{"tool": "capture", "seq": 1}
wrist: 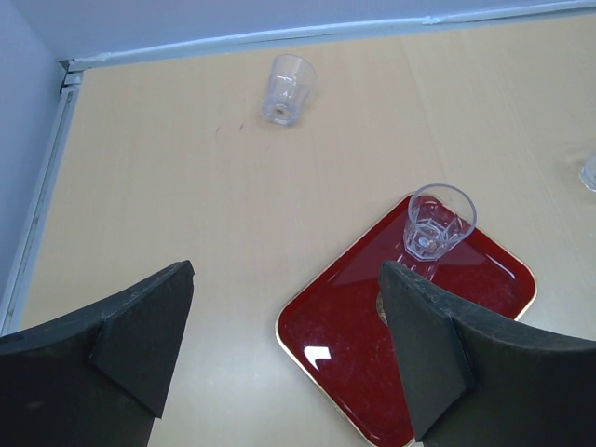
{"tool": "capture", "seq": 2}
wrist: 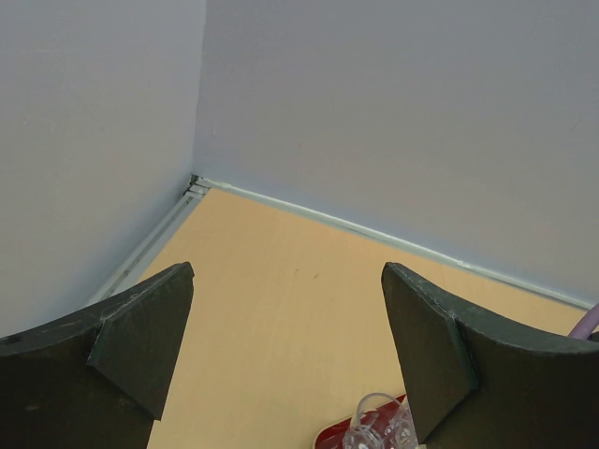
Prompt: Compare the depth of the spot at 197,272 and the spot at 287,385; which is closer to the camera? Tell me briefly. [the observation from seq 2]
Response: The spot at 287,385, it seems.

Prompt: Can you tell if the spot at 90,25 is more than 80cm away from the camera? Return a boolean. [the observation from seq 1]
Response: False

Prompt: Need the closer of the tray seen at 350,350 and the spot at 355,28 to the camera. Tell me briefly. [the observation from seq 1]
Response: The closer one is the tray seen at 350,350.

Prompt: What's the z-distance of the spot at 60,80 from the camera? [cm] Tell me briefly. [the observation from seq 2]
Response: Its depth is about 34.7cm.

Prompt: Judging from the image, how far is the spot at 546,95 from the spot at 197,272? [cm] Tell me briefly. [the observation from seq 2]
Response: The distance is about 61.6cm.

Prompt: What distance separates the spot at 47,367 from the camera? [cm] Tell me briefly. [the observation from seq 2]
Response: That's 6.6cm.

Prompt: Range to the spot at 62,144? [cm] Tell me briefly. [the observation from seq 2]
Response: I'd estimate 37.6cm.

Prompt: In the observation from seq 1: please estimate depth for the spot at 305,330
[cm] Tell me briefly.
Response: It's roughly 36.8cm from the lens.

